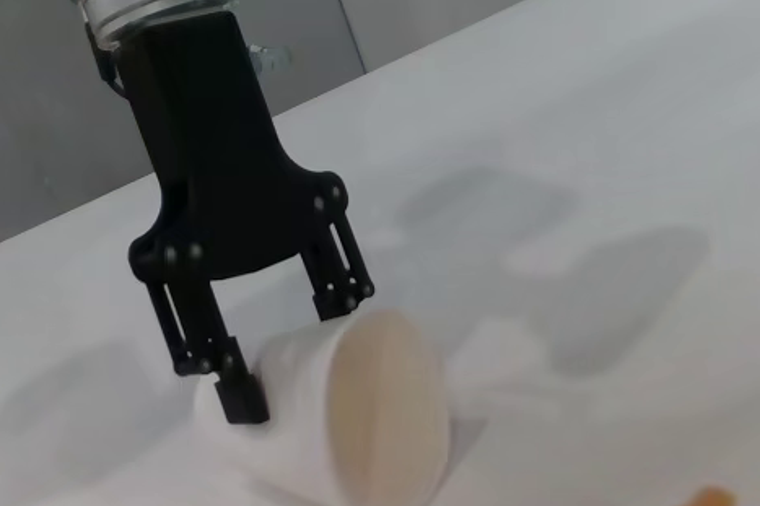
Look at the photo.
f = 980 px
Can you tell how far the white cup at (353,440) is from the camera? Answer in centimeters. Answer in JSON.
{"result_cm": 35.3}
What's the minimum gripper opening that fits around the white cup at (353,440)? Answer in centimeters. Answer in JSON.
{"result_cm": 8.2}
